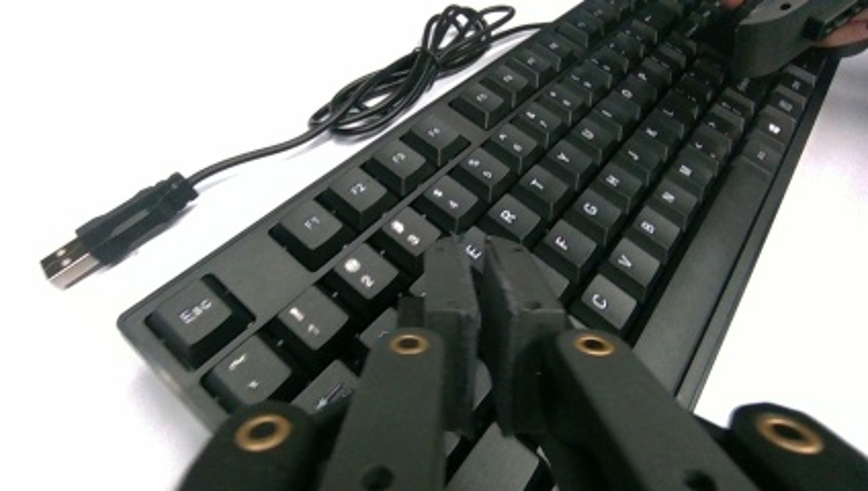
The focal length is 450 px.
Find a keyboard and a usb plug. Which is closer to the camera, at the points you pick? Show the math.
Keyboard: at (604, 154), depth ~ 17.0 cm
Usb plug: at (119, 230), depth ~ 13.2 cm
Compare the depths: 13.2 < 17.0
Closer: usb plug
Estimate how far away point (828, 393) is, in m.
0.145
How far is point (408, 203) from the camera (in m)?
0.142
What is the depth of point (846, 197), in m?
0.202
